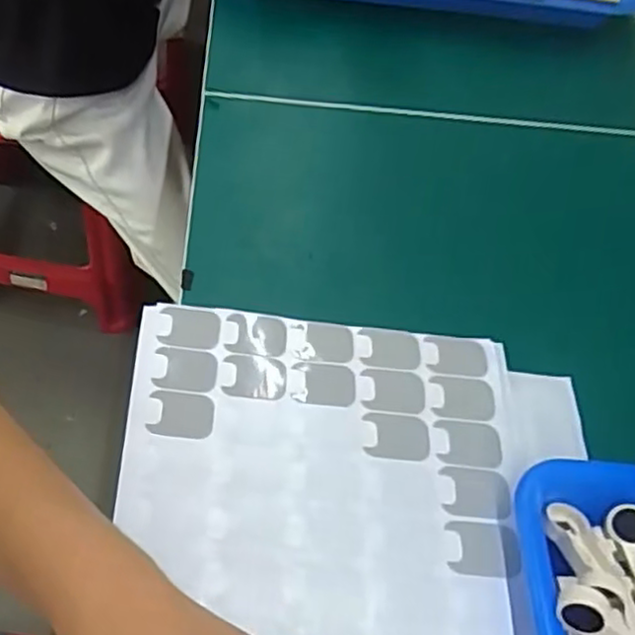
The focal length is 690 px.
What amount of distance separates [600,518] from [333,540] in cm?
12.6

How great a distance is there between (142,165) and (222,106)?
0.335m

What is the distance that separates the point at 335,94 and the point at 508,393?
0.837 ft

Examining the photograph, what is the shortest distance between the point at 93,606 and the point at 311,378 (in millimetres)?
194

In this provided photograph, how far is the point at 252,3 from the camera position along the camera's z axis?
578 mm

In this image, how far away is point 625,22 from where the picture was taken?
0.566 meters

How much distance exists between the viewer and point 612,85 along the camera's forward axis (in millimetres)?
540

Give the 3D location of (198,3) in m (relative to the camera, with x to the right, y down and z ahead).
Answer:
(-0.184, -0.459, 1.023)

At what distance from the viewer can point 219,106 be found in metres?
0.494

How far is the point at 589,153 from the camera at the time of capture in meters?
0.539

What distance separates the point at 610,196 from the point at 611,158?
27 mm

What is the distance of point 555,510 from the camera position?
350 mm

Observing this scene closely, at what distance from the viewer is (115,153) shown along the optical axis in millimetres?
795

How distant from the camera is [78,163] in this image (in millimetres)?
805

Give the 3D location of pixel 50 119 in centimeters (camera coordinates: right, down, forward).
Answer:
(-31.3, -22.7, 77.0)

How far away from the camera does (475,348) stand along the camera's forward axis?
0.407 m

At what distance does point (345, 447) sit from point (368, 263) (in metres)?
0.204

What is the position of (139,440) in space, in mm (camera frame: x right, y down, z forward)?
(-91, 62, 334)
